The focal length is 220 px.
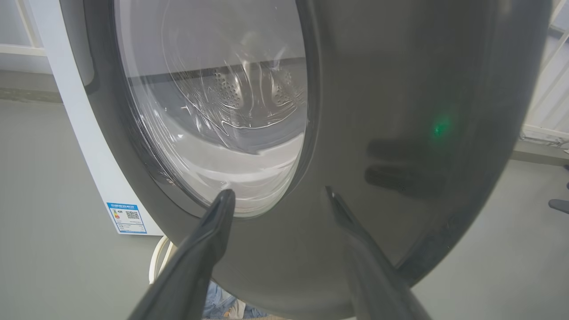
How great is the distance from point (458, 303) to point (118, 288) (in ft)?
2.635

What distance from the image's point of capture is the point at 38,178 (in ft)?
2.116

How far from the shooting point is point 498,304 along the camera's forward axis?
54.8cm

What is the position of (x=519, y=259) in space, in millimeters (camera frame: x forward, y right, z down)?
(688, 778, 341)

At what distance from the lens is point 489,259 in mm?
673

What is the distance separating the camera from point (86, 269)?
465 mm

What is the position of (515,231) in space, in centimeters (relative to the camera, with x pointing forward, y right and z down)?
(80.0, 87.9, 28.7)

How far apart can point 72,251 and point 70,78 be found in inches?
16.10

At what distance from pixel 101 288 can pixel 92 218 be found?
0.216 metres

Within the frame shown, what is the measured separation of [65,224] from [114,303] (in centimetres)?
27.5

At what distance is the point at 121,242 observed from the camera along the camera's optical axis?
53.2 cm

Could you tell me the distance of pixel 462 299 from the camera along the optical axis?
55.0 cm

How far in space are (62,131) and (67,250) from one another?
635mm

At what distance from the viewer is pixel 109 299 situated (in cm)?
42.7

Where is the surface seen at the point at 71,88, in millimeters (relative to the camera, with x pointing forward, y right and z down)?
(337, -342, -110)

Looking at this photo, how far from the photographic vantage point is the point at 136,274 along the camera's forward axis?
47.7 centimetres

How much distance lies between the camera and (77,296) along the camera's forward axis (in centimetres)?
41.8
